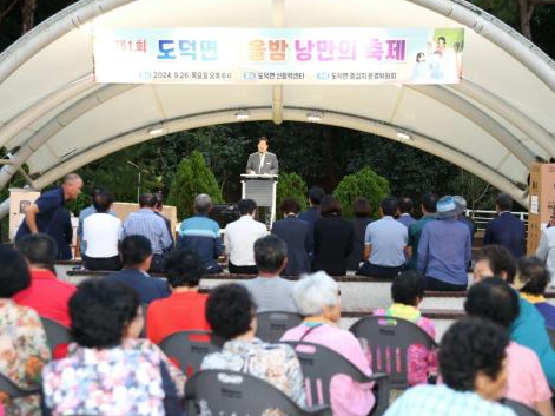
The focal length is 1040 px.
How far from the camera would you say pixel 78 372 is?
12.6 feet

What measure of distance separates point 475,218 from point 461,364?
22.3 metres

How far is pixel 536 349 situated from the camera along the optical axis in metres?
5.14

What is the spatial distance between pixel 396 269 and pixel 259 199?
19.6 feet

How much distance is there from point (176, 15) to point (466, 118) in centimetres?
497

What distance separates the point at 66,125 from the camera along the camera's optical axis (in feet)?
50.3

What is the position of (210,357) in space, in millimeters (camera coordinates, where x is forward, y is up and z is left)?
(4592, -661, 297)

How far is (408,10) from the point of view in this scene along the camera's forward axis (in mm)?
12801

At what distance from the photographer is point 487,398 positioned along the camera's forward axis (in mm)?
3663

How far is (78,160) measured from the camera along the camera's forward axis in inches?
661

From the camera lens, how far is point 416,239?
10.9 metres

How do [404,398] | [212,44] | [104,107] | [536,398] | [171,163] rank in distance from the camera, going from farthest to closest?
1. [171,163]
2. [104,107]
3. [212,44]
4. [536,398]
5. [404,398]

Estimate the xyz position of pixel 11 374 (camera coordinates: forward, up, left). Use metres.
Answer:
(4.63, -0.74, 1.19)

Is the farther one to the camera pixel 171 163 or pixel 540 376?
pixel 171 163

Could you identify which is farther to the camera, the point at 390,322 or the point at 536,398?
the point at 390,322

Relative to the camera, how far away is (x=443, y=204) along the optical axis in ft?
30.9

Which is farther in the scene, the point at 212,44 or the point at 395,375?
the point at 212,44

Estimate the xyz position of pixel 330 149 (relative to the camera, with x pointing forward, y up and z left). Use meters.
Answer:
(31.76, 1.80, -1.61)

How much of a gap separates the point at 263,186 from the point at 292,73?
12.9ft

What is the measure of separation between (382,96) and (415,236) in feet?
18.0

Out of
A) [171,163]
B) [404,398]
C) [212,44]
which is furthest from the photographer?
[171,163]

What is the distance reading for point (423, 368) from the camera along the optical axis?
606 centimetres

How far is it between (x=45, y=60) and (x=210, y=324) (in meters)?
9.44
